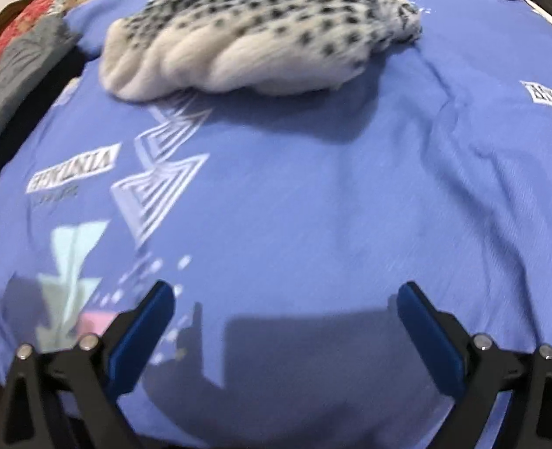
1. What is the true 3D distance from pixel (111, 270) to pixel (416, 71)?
30.0 cm
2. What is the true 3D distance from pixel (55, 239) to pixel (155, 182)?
13.4 cm
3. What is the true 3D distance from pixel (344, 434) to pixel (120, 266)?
18.0 cm
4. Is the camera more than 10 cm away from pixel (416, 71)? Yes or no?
yes
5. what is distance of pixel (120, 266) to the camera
17.2 cm
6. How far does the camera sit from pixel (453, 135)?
14.7 cm
